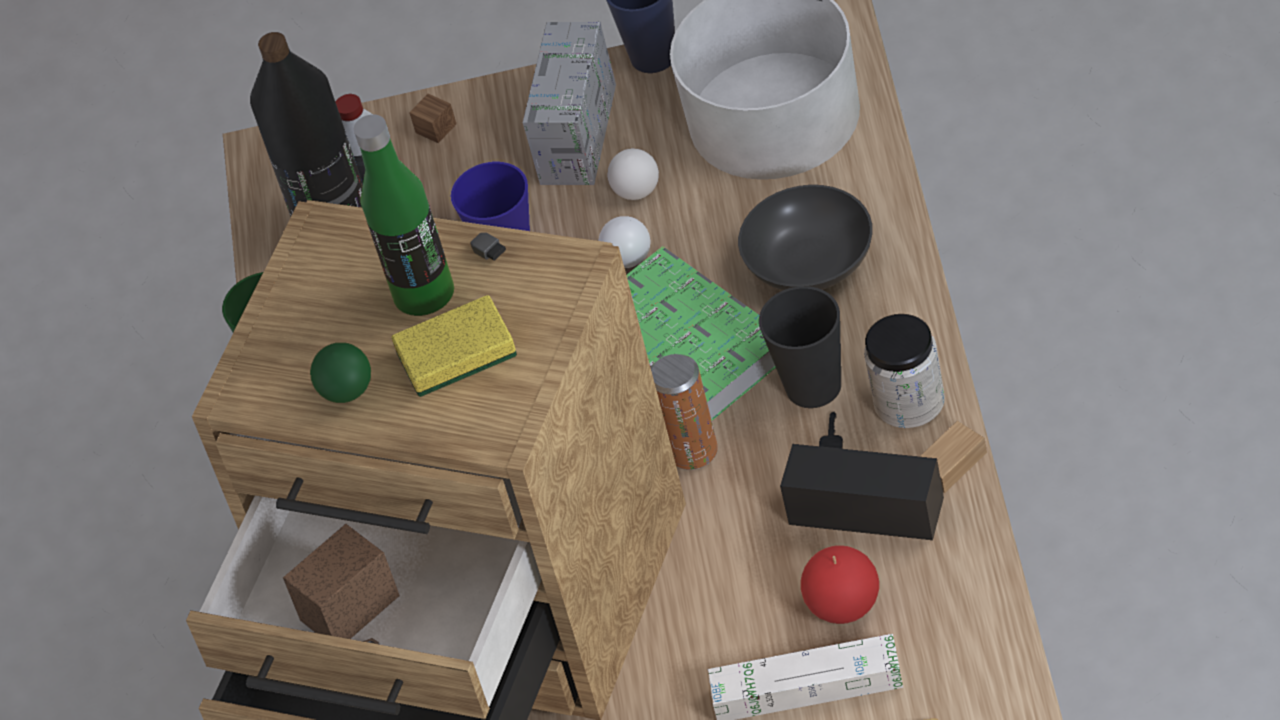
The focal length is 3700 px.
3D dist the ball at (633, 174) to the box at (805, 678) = 0.71 m
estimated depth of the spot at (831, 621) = 3.67 m
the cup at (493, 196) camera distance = 4.11 m
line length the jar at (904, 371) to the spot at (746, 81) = 0.56 m
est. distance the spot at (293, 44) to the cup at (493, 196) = 1.38 m
